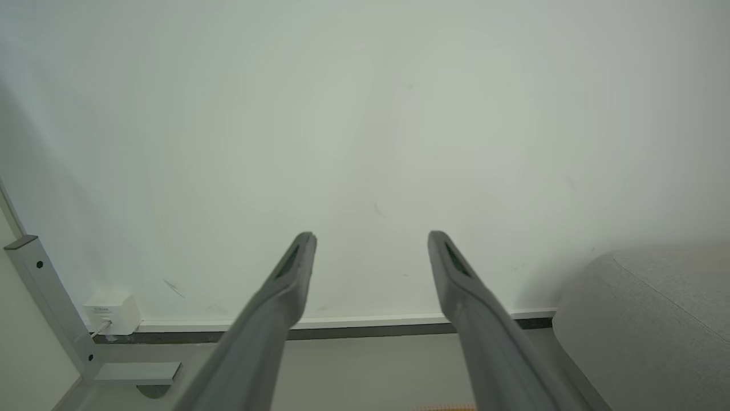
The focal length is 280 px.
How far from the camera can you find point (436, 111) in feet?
1.730

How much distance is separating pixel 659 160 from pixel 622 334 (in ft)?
1.381

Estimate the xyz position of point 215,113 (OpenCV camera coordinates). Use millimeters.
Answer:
(-272, -189, 501)

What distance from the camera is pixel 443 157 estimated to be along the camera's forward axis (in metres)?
0.565

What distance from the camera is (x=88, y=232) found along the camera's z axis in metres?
0.574

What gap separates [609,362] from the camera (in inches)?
19.16

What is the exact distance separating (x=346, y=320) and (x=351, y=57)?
59.6cm

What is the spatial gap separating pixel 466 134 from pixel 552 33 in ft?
0.740

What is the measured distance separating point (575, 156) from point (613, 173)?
11.4 cm

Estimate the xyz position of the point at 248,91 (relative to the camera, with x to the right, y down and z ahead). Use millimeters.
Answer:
(-208, -225, 489)

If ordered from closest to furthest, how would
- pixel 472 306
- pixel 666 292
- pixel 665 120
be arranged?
1. pixel 472 306
2. pixel 666 292
3. pixel 665 120

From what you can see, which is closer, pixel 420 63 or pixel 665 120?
pixel 420 63

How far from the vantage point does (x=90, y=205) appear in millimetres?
551

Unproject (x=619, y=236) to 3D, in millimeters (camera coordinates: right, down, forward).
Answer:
(645, 47, 681)

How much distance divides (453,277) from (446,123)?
514 mm

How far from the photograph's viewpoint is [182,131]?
50.8cm

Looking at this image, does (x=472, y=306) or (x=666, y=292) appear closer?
(x=472, y=306)

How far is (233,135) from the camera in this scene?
0.517 m

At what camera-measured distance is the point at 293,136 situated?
0.527 metres

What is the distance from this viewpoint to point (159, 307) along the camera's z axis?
0.669 meters

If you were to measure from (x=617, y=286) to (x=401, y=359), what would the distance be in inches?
19.07

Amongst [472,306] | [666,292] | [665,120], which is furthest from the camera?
[665,120]

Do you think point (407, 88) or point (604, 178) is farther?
point (604, 178)
